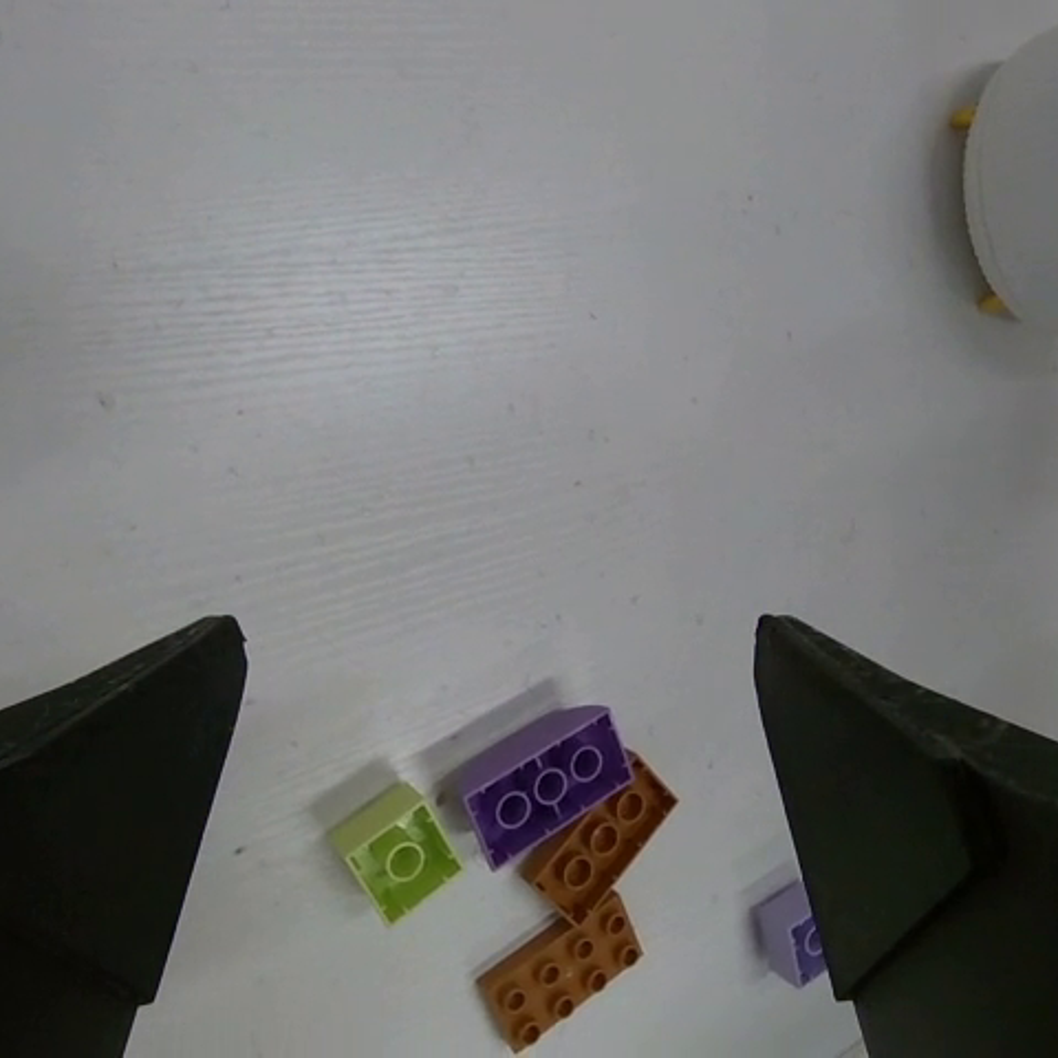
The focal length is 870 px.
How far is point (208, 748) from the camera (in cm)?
13.7
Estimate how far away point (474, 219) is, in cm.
30.3
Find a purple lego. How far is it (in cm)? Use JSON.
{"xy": [543, 776], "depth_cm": 31.3}
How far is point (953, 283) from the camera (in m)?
0.42
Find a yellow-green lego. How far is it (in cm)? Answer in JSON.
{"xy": [395, 847], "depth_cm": 28.1}
